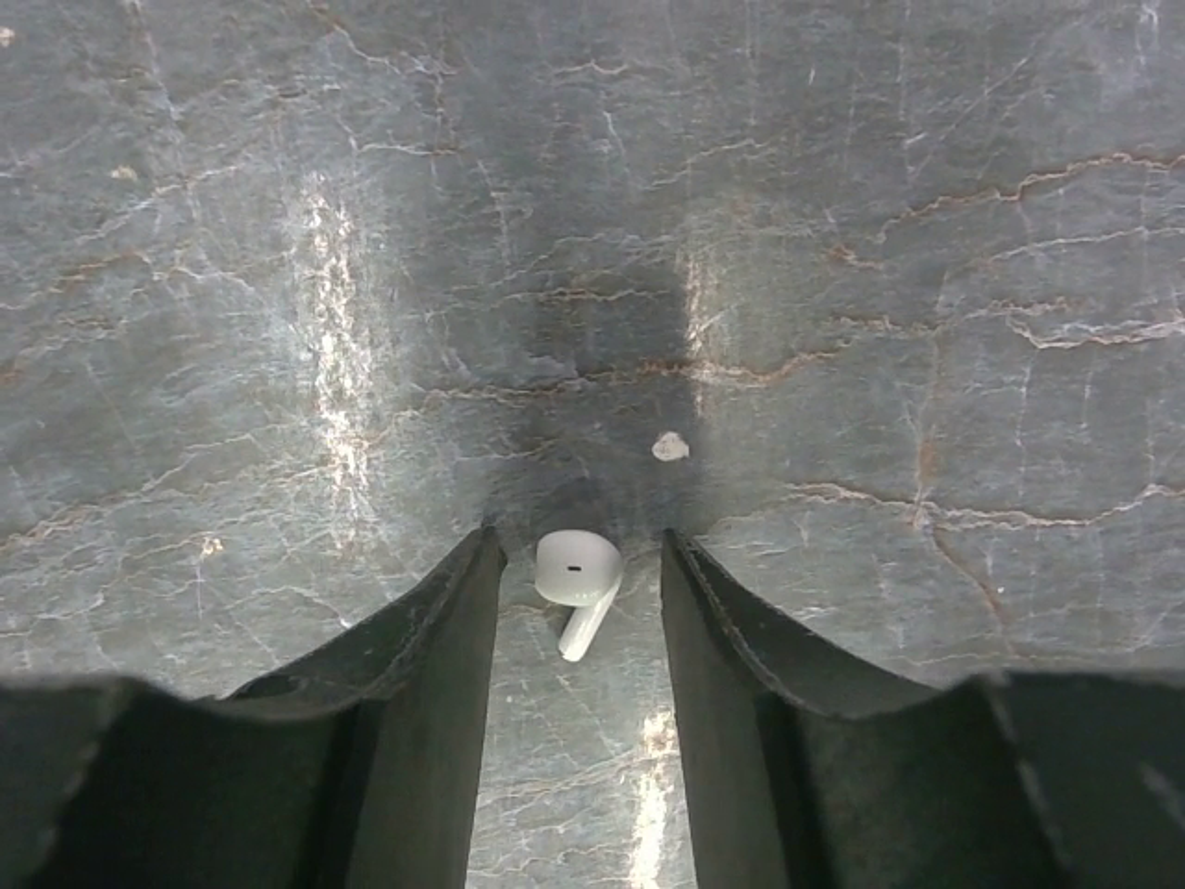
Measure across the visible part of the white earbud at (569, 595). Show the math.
Real size ≈ 1.5 cm
Edge pixels: (543, 595), (613, 595)
Size in the image = 613 - 543 = 70 px
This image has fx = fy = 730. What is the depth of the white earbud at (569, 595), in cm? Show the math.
Depth = focal length × real size / size in the image = 730 × 1.5 / 70 = 15.6 cm
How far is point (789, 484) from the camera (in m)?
0.150
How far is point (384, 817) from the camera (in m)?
0.064
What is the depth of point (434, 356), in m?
0.139
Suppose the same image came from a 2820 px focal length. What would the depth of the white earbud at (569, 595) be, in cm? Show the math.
Depth = focal length × real size / size in the image = 2820 × 1.5 / 70 = 60.4 cm
